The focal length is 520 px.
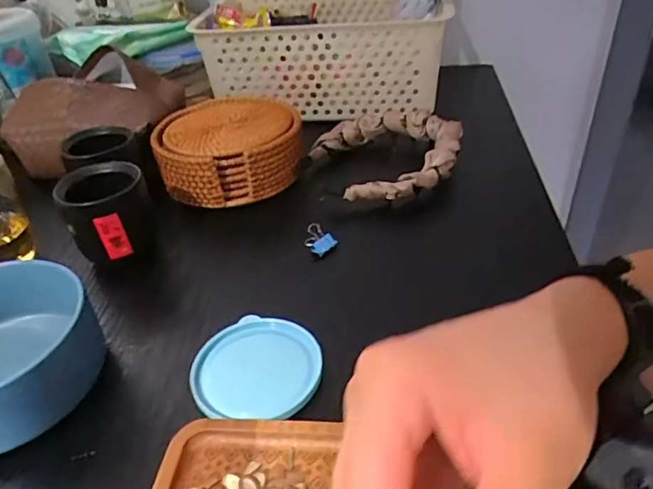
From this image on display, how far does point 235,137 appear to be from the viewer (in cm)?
48.4

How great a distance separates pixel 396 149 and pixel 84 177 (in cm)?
32.0

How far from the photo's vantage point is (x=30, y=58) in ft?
1.975

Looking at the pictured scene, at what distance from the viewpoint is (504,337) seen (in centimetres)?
17.8

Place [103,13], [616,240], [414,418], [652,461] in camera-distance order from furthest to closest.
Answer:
[616,240]
[103,13]
[652,461]
[414,418]

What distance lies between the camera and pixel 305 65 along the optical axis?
0.588 m

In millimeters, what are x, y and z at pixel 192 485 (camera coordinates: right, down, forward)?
(-69, 123, 264)

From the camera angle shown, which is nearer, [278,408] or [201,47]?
[278,408]

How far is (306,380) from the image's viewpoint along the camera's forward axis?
32.4cm

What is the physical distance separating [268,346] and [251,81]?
1.214ft

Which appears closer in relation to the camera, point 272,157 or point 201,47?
point 272,157

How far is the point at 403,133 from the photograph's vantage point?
569 millimetres

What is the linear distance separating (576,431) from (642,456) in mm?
71

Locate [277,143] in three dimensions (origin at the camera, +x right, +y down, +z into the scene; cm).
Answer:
(-4.6, -9.4, 47.9)

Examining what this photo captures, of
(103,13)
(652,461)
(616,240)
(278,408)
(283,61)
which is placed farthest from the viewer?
(616,240)

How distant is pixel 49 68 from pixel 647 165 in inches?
56.32

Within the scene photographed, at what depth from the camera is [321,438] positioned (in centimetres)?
27.5

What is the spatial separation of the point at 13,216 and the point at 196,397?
0.258 metres

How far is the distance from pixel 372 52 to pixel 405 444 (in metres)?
0.503

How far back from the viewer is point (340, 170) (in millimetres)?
560

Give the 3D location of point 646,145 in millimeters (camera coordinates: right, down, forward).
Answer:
(844, -261, 1361)

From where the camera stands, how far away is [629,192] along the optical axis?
4.680 ft

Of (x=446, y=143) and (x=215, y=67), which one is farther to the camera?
(x=215, y=67)
